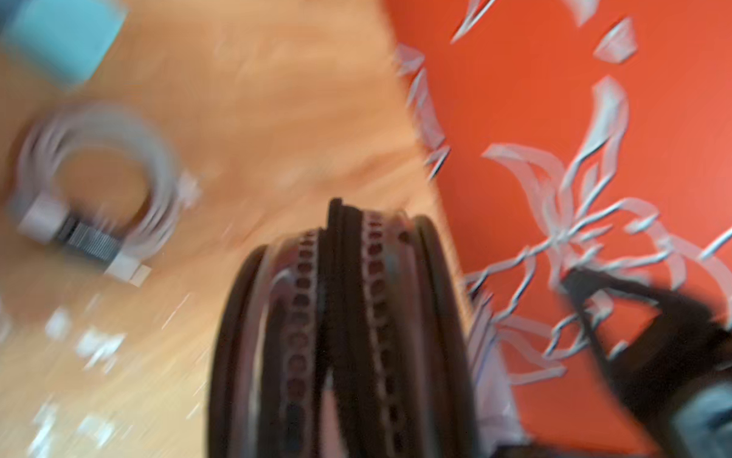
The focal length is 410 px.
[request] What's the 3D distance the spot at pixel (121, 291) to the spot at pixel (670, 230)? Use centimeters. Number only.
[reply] 61.4
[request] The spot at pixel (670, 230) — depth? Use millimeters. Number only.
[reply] 535
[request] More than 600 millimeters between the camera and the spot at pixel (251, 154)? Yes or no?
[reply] no
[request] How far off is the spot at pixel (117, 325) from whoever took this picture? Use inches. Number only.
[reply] 7.9
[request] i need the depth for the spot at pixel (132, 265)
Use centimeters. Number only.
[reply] 21.0
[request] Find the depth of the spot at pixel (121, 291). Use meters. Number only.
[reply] 0.206
